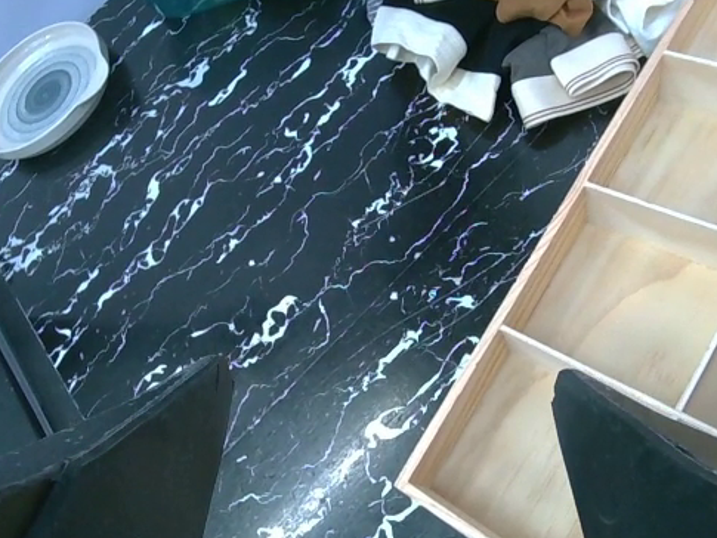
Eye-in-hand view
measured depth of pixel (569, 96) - 43.6 cm.
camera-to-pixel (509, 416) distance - 36.5 cm.
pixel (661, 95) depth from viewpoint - 41.2 cm.
